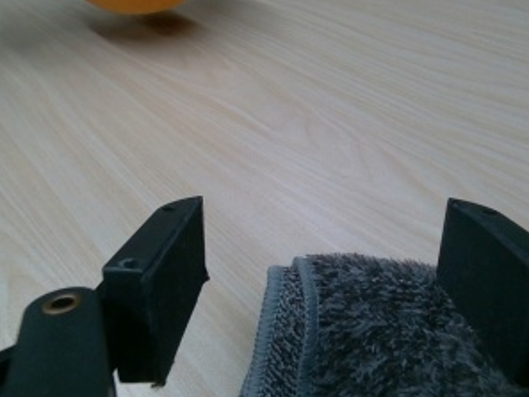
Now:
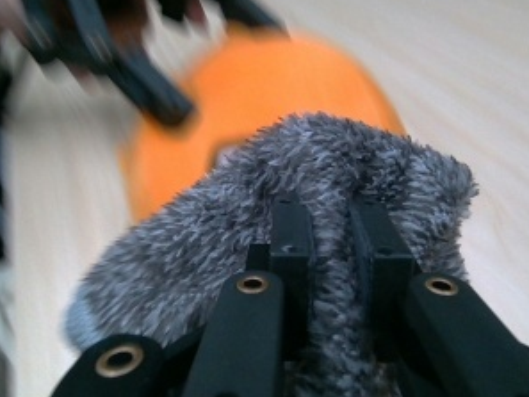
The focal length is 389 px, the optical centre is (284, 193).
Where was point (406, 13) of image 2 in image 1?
out of view
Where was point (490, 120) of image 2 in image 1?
[305, 51]
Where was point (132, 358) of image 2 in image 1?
on the gripper
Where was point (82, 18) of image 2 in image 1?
out of view
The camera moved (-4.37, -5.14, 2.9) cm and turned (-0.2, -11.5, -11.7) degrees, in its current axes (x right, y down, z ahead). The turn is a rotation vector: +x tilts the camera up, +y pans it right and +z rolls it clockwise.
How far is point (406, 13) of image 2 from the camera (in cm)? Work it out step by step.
Match in image 1: out of view, so can't triangulate
Estimated depth ≈ 39.9 cm
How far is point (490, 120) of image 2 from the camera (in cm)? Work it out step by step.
Match in image 1: (305, 51)
Lens distortion: small
Corrected for the turn = (305, 51) rotated by (0.2, 11.5, 11.7) degrees = (415, 60)
Disparity in x = 415 − 490 = -75 px
Pixels from centre = 415 − 284 = 131 px
Depth = (focal length × move right − pixels from centre × move ahead) ÷ disparity = (389 × (-4.37) − 131 × 2.9) ÷ (-75) = (-1699.93 − 379.9) ÷ (-75) = -2079.83 ÷ (-75) = 27.7 cm
